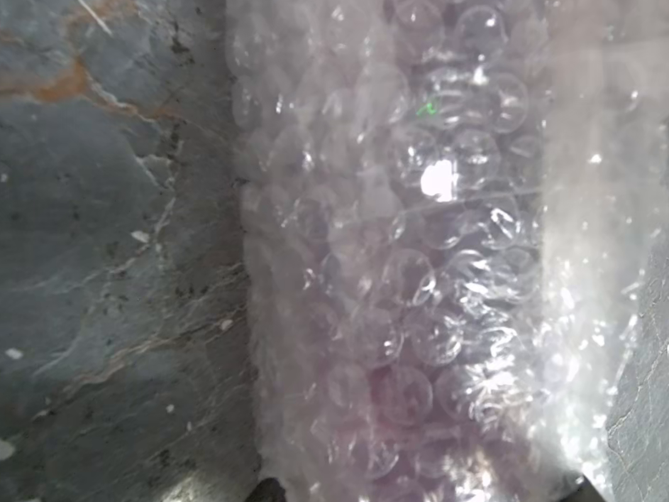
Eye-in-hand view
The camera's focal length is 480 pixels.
Taking depth into account, the spot at (467, 338) and the spot at (74, 416) are 7.4 centimetres apart.
Seen from the camera, the spot at (164, 382) lies at a depth of 10.7 centimetres.
The spot at (90, 116) lies at a distance from the spot at (665, 302) of about 31.4 centimetres.
The Euclidean distance from the spot at (164, 382) to the spot at (74, 29) measures 6.5 centimetres.
